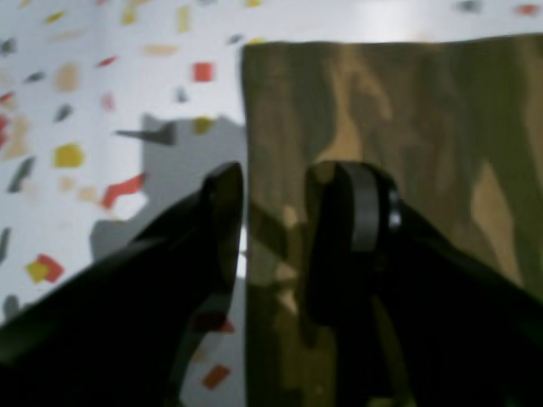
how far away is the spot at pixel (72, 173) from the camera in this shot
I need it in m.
0.143 m
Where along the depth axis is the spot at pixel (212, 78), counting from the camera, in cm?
14.1 cm
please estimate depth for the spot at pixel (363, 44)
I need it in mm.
135 mm
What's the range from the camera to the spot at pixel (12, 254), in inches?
5.4 in
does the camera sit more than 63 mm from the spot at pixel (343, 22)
yes
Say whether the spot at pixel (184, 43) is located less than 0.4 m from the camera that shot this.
yes
